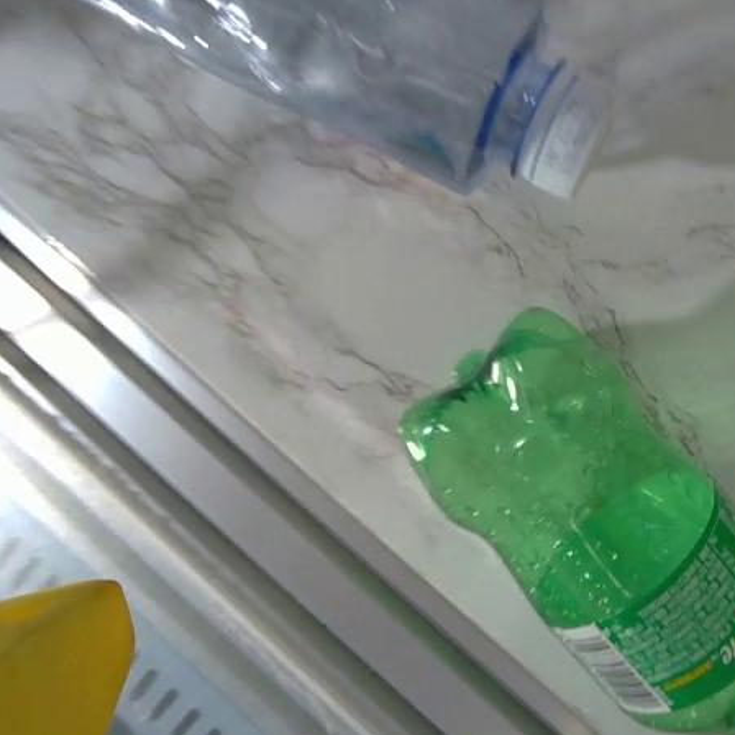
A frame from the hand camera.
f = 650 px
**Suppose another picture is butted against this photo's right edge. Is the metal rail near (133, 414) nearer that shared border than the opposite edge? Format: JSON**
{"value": "no"}

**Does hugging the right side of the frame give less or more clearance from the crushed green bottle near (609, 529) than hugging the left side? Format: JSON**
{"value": "less"}

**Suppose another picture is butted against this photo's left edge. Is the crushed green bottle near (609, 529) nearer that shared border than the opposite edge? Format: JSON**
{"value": "no"}

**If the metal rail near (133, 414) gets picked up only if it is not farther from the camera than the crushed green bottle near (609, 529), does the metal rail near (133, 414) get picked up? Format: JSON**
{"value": "no"}

